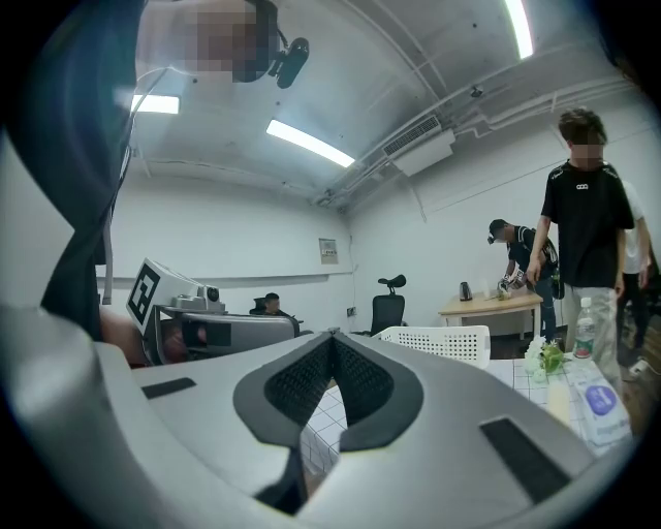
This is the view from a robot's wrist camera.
the spot at x=351, y=134 depth value:
208cm
the basket at x=439, y=342 observed depth:
44cm
the spot at x=441, y=273 depth from viewpoint:
222cm
far object the spot at x=292, y=235 vs the spot at x=241, y=144:
the spot at x=292, y=235
